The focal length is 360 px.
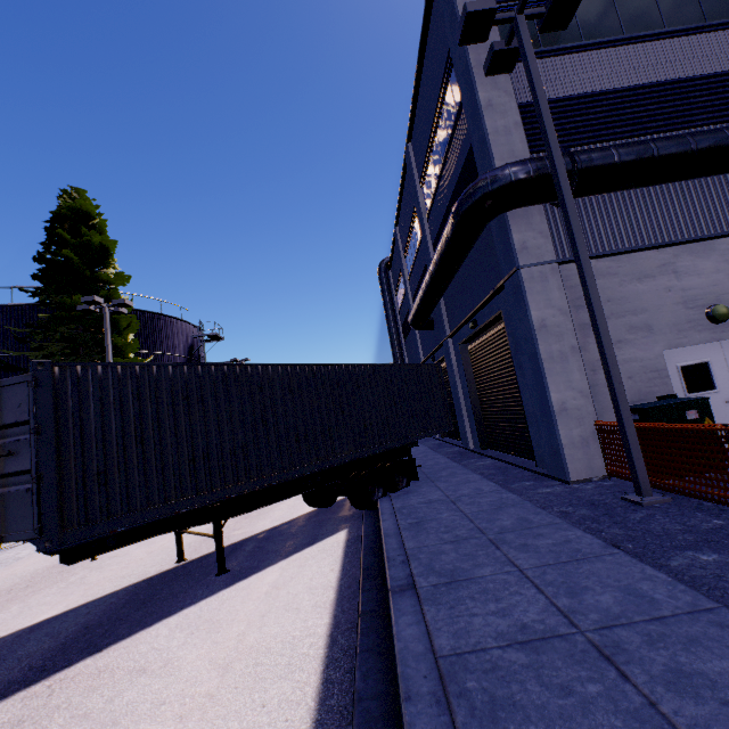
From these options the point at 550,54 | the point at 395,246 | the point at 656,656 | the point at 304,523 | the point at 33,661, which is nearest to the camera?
the point at 656,656

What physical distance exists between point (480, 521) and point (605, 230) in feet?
25.4

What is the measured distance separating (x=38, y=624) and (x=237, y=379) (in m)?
4.82

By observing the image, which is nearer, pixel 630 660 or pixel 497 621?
pixel 630 660

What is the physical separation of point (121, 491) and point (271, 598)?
2.66 metres

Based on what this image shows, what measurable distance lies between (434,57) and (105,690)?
1741cm

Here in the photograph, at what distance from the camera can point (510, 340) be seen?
10312mm

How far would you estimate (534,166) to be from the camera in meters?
7.72

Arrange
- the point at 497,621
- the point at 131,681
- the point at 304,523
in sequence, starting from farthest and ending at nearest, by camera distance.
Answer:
1. the point at 304,523
2. the point at 131,681
3. the point at 497,621

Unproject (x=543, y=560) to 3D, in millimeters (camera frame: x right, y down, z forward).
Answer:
(2182, 2390, 4434)

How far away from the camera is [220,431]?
6.58m

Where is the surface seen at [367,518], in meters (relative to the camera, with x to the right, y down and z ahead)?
(0.06, 3.49, 8.25)

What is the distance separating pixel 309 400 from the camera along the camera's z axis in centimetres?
826

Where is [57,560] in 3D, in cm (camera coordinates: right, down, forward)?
(-797, 510, 946)

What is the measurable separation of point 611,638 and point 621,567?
1.32 metres

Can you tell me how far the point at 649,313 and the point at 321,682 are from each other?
9945 millimetres

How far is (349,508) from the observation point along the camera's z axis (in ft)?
32.1

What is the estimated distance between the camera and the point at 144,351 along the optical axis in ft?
83.4

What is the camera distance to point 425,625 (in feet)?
11.5

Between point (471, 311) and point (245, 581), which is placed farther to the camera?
point (471, 311)

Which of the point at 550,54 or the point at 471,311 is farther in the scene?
the point at 471,311

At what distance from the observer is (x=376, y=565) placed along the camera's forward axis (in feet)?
18.4

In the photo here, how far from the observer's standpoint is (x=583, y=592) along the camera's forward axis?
3.63m
